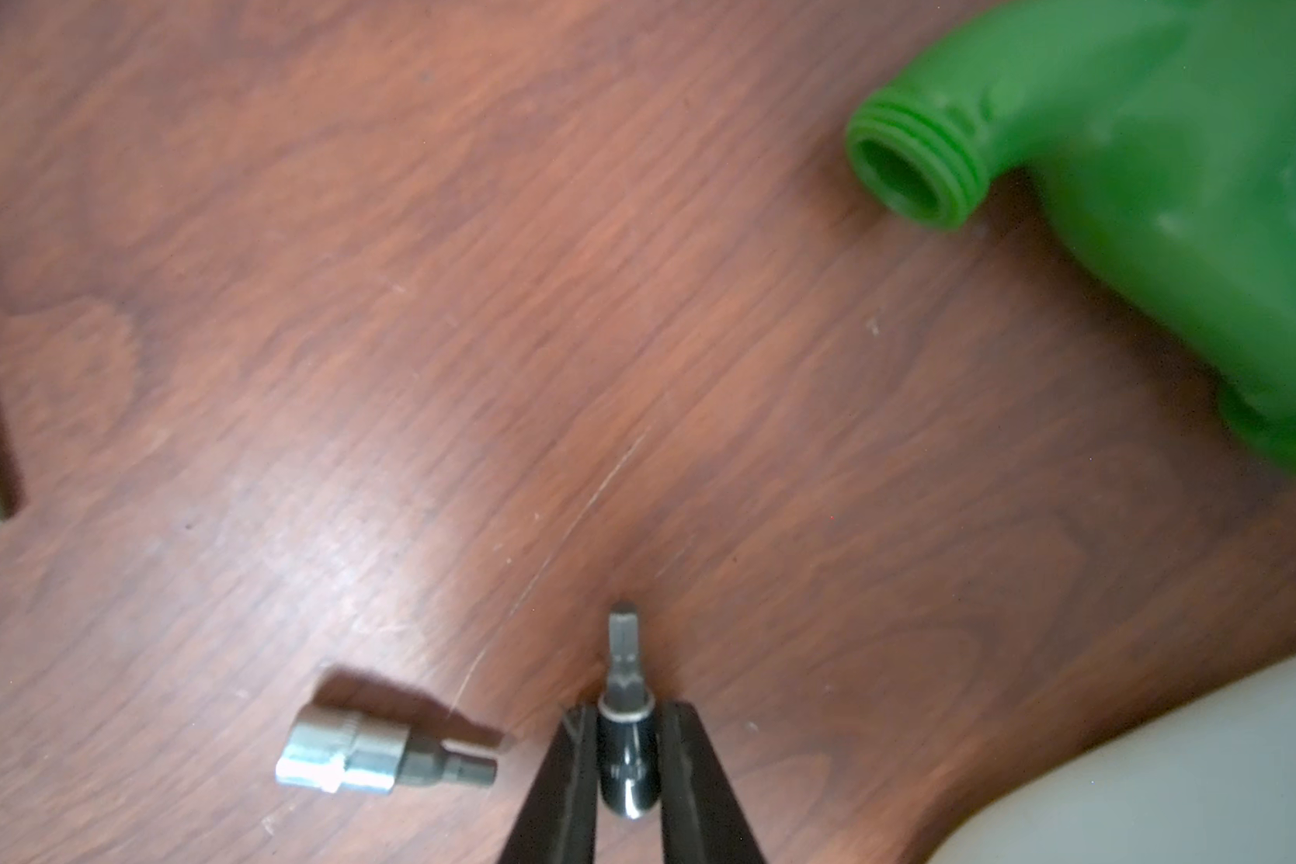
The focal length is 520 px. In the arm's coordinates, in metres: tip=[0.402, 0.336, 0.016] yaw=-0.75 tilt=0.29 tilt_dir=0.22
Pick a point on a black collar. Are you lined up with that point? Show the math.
Black collar: pixel (627, 758)
Spot straight below the gripper: (637, 739)
Gap right in the picture ≈ -0.004 m
Gap up in the picture ≈ 0.004 m
Picture right, in the arm's axes = (cos(yaw), sin(yaw)) = (cos(-0.75), sin(-0.75)) = (0.732, -0.682)
Picture up, in the arm's axes = (-sin(yaw), cos(yaw)) = (0.682, 0.732)
Move = gap right × picture right + gap up × picture up = -0.004 × (0.732, -0.682) + 0.004 × (0.682, 0.732) = (0.000, 0.006) m
New position = tip + move = (0.402, 0.336) + (0.000, 0.006) = (0.402, 0.342) m
Distance to move = √(0.000² + 0.006²) = 0.006 m
Lined up (within 0.02 m)? 0.006 < 0.02, so yes
